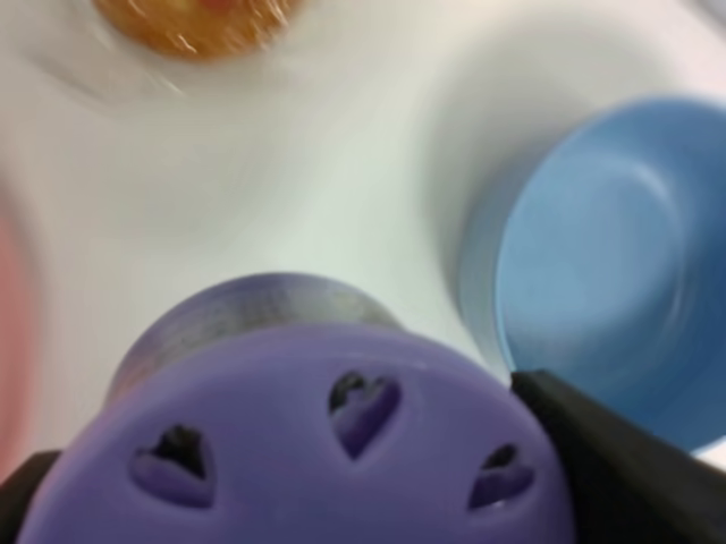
Checking: how far is the blue bowl @ x=608, y=307 from my camera right now? Report lengths in centimetres.
26 centimeters.
How far does the camera sit from pixel x=298, y=79? Report lengths in centimetres.
24 centimeters.
Report the depth value at pixel x=601, y=144. Report lengths in centimetres.
25 centimeters.
Estimate how far from the lens pixel x=413, y=83 is. Report lengths in centimetres.
24 centimeters.
